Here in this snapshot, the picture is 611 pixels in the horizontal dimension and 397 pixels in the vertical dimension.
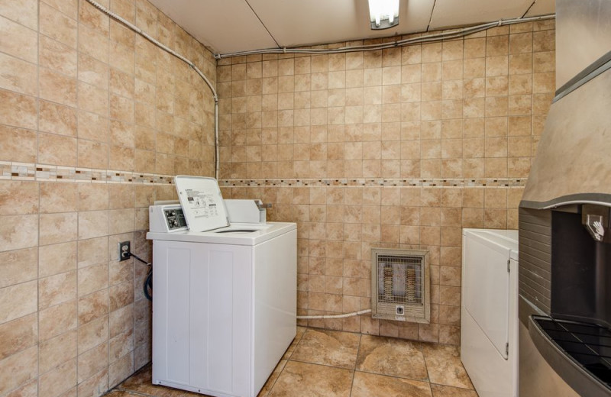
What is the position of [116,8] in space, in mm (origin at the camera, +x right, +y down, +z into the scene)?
(-1117, -1126, 1723)

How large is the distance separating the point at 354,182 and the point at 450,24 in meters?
1.37

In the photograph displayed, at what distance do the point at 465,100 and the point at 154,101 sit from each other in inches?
89.5

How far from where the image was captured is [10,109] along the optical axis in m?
1.27

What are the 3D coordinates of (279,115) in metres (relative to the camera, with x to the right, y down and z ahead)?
(-0.23, -0.73, 2.58)

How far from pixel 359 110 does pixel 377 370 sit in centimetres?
193

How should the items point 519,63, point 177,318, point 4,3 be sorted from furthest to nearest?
point 519,63 > point 177,318 > point 4,3

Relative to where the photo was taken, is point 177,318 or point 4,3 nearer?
point 4,3

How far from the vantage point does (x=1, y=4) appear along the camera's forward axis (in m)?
1.23

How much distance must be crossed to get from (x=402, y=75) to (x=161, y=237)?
2119 mm

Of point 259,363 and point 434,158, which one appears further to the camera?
point 434,158

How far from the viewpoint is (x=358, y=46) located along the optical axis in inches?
94.3

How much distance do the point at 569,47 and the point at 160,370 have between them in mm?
2408

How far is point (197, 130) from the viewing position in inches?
96.6

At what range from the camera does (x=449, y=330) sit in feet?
7.44

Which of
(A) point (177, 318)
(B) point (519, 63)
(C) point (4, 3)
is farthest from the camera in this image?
(B) point (519, 63)

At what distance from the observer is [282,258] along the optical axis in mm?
2043

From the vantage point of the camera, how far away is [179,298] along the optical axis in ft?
5.65

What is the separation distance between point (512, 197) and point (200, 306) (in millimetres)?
2278

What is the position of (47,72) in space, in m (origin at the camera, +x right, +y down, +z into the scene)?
(-1.24, -0.60, 1.40)

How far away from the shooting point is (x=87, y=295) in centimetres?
158

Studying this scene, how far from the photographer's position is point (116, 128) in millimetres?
1737

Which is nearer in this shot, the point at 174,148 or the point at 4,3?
the point at 4,3
